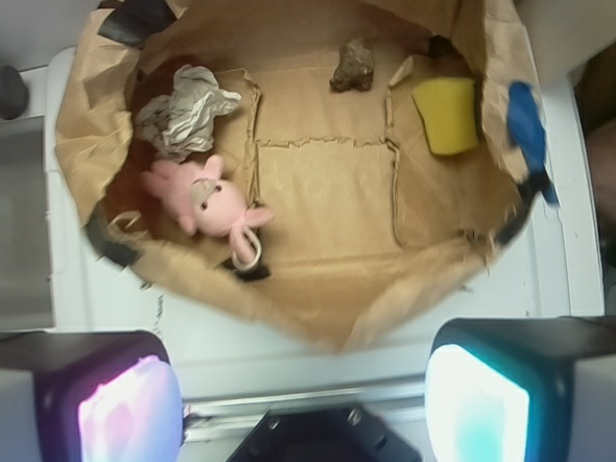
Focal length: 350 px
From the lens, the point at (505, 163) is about 15.7 cm away.
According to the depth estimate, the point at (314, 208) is 26.2 cm from the camera.
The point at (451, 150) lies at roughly 25.0 cm from the camera.
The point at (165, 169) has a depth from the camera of 23.9 cm.
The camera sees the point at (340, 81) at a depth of 25.9 cm.
